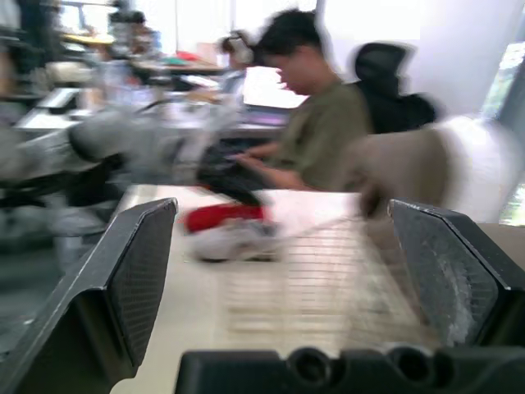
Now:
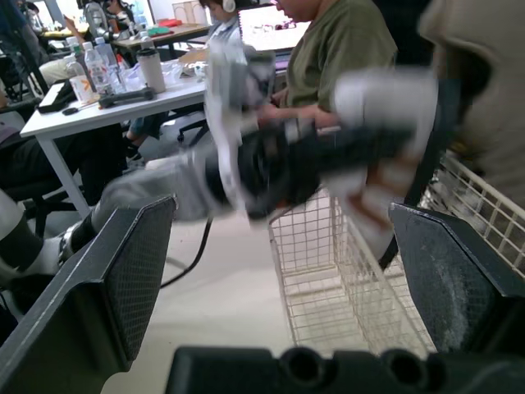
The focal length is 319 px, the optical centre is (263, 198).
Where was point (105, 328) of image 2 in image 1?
on the gripper
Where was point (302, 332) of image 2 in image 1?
hidden
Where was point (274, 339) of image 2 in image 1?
hidden
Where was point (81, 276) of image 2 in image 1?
on the gripper
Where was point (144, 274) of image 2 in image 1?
on the gripper
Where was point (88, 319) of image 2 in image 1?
on the gripper
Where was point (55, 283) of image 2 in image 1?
on the gripper
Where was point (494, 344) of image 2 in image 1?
on the gripper
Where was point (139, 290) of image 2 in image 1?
on the gripper
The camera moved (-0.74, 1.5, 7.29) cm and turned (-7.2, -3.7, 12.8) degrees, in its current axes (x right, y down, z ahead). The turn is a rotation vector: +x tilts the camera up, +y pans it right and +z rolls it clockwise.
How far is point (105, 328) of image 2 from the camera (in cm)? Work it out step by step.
Match in image 1: it moves with the camera, so can't triangulate
Estimated depth ~ 6.4 cm
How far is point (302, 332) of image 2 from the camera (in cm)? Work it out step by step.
Match in image 1: hidden, so can't triangulate
Estimated depth ~ 30.8 cm
